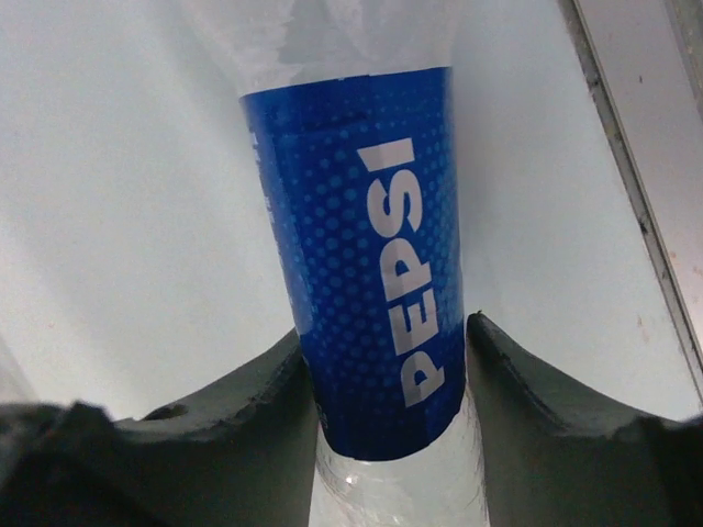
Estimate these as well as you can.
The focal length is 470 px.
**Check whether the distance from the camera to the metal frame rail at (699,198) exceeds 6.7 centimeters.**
yes

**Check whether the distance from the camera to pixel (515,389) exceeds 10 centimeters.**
no

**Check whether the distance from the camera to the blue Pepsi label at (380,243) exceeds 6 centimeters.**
yes

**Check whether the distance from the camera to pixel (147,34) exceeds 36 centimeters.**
no

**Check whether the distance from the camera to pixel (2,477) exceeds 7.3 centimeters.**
no

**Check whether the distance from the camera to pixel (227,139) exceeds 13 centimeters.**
yes

